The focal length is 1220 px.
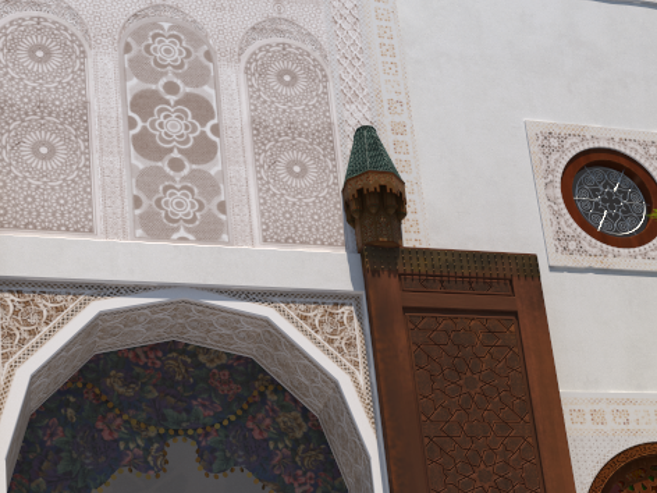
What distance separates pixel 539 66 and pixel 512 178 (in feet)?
1.61

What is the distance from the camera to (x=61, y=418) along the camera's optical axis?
12.0 ft

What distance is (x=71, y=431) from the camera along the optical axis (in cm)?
366

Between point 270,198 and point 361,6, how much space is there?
843 mm

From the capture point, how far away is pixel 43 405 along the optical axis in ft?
12.0

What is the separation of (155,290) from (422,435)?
0.87 m

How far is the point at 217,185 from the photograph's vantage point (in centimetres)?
387

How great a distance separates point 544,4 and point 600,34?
22 centimetres

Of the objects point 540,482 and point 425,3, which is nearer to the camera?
point 540,482

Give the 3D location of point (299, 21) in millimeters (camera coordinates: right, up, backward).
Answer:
(-85, 702, -4266)

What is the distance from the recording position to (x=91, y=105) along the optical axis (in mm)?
3902

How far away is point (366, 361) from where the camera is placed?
3.67 meters

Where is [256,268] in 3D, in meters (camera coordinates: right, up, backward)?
(-0.21, -0.07, -3.73)

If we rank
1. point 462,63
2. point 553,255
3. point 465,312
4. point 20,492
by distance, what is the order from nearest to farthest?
point 20,492 → point 465,312 → point 553,255 → point 462,63

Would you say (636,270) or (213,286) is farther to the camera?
(636,270)

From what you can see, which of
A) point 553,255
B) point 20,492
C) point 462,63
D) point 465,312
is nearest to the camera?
point 20,492

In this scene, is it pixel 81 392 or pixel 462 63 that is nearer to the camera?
pixel 81 392

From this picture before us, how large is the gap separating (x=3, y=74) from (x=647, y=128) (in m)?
2.14

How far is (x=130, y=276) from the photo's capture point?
142 inches

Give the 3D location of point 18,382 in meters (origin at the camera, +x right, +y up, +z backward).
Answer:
(-0.84, -0.37, -3.38)

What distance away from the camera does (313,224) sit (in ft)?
12.7

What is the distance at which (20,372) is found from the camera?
134 inches

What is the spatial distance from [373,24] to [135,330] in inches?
53.4
